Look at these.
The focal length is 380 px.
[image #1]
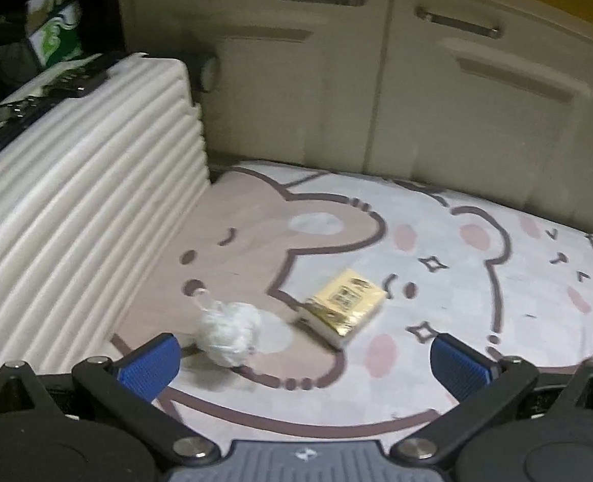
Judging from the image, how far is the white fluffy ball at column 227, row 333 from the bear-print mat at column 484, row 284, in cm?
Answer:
30.6
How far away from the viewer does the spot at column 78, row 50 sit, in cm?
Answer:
46.5
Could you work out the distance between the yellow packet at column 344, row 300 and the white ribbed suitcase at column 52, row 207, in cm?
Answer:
27.7
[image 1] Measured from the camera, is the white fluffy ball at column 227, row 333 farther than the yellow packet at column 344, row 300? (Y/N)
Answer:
N
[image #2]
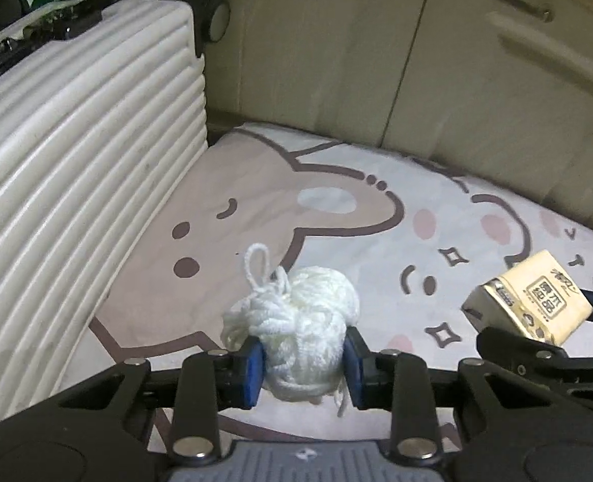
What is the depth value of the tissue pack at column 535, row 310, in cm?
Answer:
16.6
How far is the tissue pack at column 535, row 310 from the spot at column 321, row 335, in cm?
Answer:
12.1
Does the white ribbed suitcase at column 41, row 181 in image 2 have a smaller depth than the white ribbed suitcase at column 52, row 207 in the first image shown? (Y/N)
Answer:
Y
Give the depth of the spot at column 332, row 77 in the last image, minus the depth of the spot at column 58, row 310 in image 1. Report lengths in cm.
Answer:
15.8
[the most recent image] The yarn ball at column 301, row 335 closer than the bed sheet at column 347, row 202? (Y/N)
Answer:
Y
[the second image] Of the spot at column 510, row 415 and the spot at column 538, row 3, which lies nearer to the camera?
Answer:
spot at column 510, row 415
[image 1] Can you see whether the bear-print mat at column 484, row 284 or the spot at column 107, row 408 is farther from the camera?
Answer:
bear-print mat at column 484, row 284
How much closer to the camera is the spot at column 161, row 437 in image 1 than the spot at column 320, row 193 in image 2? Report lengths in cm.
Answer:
36.9
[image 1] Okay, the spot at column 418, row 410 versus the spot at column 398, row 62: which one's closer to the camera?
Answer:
spot at column 418, row 410
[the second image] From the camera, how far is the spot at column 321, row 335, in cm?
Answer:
13.0
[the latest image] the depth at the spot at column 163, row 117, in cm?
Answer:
34.9
